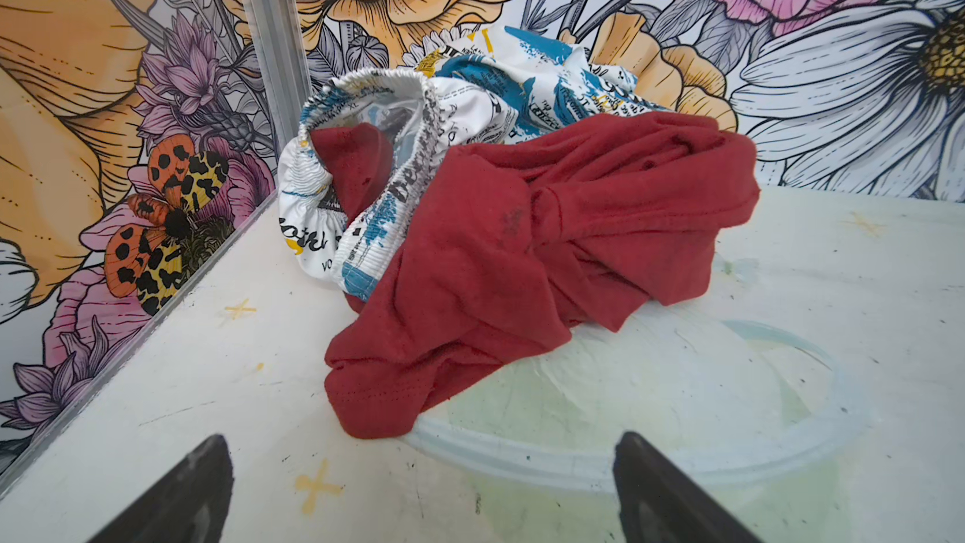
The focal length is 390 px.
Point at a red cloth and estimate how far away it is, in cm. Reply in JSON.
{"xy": [567, 226], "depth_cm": 18.2}
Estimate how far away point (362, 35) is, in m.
0.429
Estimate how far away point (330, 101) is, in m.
0.228
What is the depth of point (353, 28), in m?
0.427
